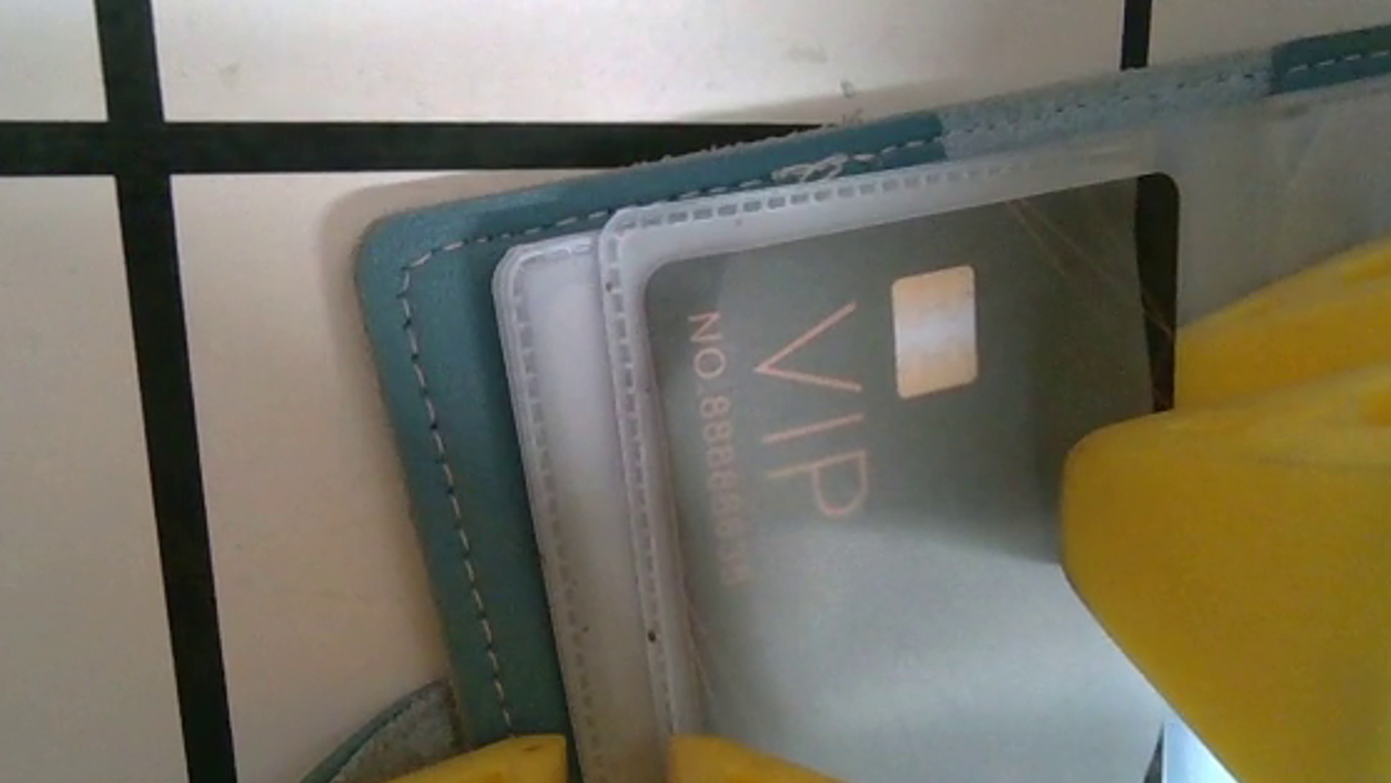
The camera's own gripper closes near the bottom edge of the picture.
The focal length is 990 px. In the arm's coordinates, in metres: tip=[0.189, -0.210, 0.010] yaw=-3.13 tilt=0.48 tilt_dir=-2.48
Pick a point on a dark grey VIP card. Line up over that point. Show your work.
Dark grey VIP card: at (881, 390)
Where the gripper would land: (615, 778)
Gap right in the image: about 0.025 m
Gap up in the image: about 0.037 m
Image right, in the arm's axes = (cos(yaw), sin(yaw)) = (cos(-3.13), sin(-3.13)) = (-1.000, -0.012)
Image up, in the arm's axes = (-sin(yaw), cos(yaw)) = (0.012, -1.000)
Move = gap right * image right + gap up * image up = 0.025 * (-1.000, -0.012) + 0.037 * (0.012, -1.000) = (-0.025, -0.037) m
Goal = tip + move = (0.189, -0.210) + (-0.025, -0.037) = (0.164, -0.247) m
Distance to move = sqrt((-0.025)^2 + (-0.037)^2) = 0.045 m
Already lined up (within 0.02 m)? 0.045 >= 0.02, so no
